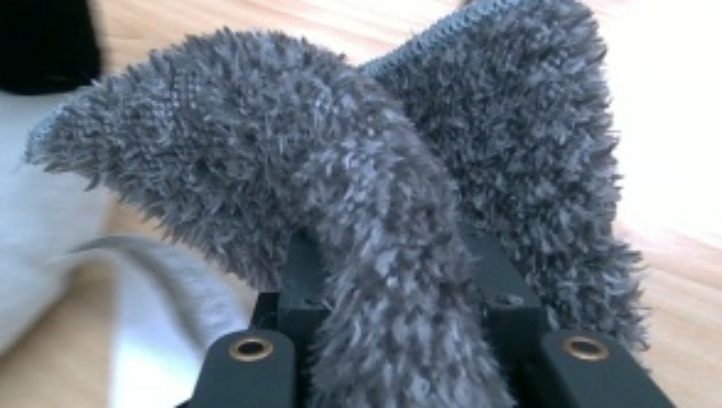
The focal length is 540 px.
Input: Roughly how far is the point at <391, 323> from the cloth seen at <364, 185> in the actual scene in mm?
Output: 26 mm
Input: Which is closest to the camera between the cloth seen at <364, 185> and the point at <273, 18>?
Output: The cloth seen at <364, 185>
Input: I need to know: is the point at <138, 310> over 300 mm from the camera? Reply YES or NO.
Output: NO
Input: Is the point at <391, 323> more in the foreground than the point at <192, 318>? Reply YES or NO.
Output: YES
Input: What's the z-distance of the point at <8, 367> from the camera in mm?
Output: 158 mm
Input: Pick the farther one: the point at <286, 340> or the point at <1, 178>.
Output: The point at <1, 178>
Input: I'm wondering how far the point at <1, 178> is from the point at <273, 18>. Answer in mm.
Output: 174 mm
